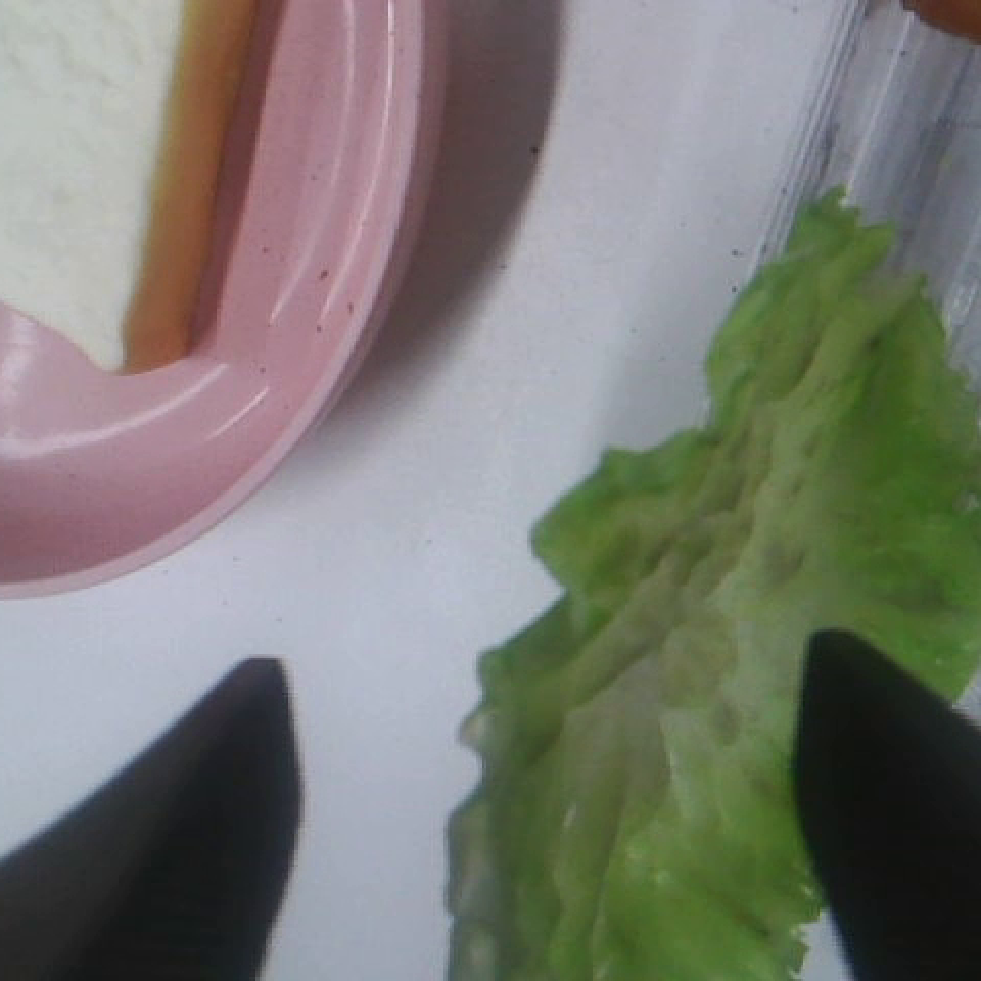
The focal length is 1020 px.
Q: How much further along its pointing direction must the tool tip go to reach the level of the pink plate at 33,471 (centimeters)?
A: 9.6 cm
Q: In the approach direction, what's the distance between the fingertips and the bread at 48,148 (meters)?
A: 0.078 m
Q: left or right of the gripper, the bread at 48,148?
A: left
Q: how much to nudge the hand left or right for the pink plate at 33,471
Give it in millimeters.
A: left by 99 mm
